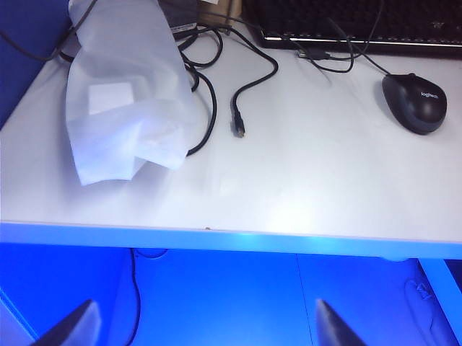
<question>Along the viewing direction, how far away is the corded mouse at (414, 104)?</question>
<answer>14 inches.</answer>
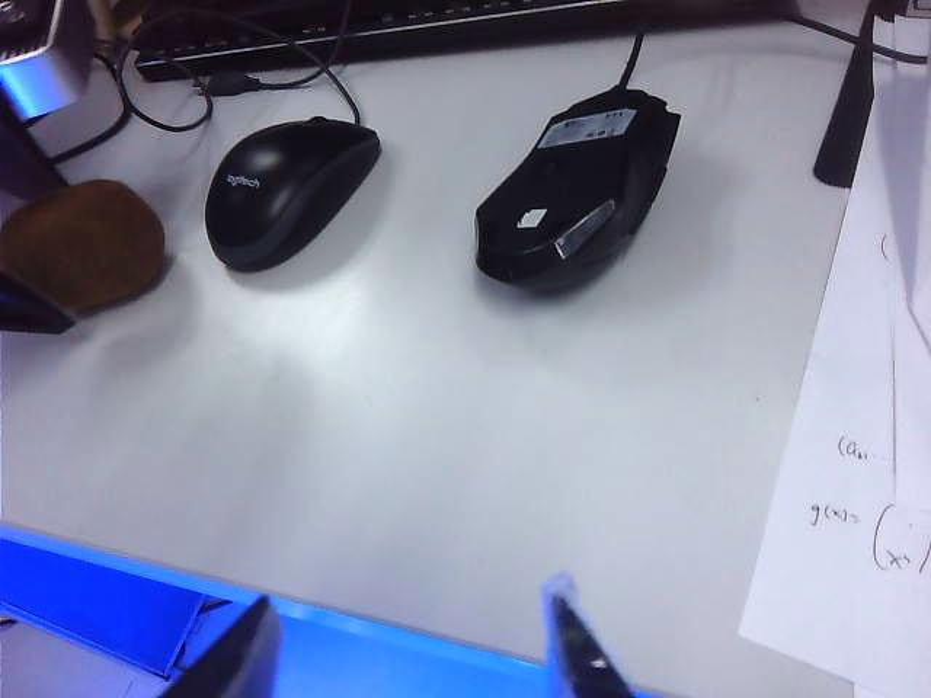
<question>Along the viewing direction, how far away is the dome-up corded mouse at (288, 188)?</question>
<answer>12 inches.</answer>
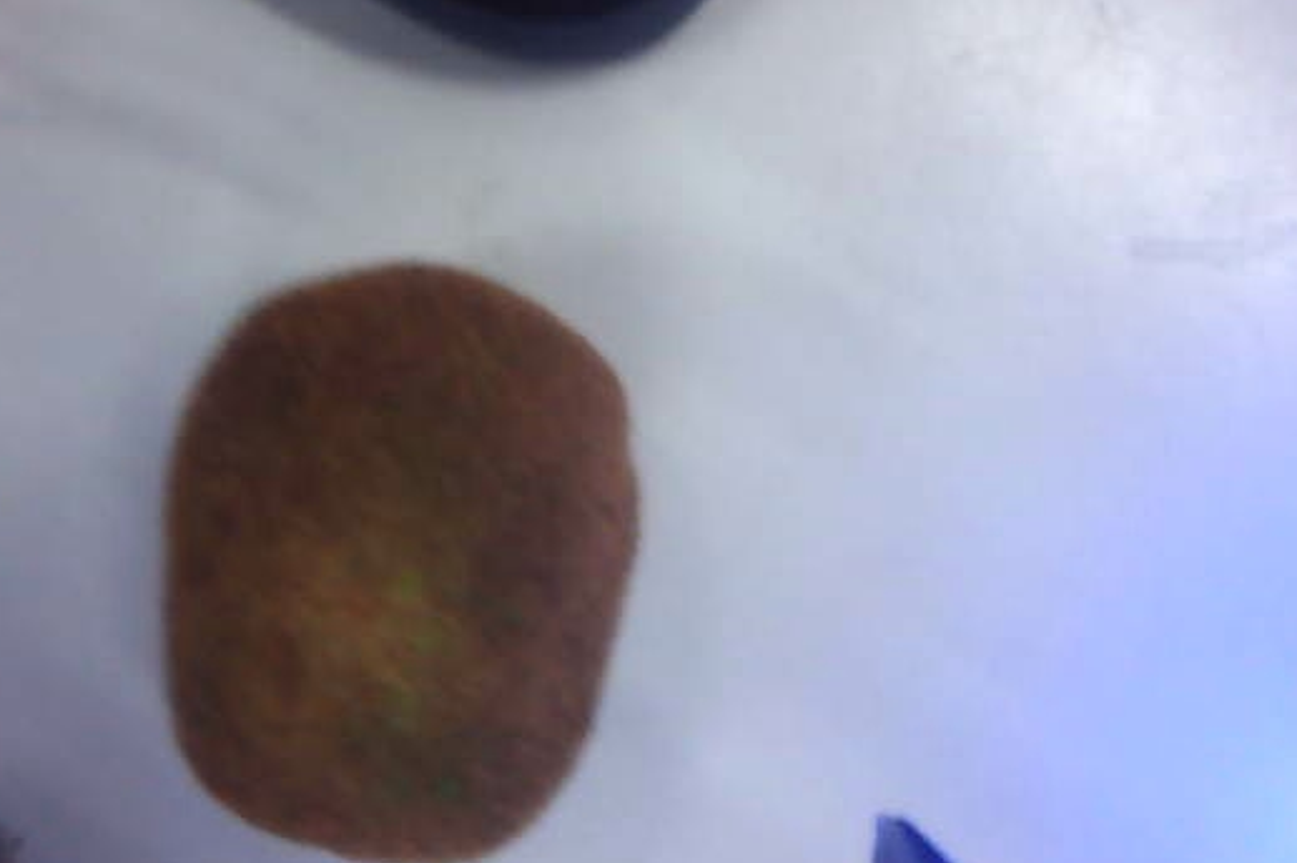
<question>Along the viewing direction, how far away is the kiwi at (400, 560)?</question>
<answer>5 inches.</answer>
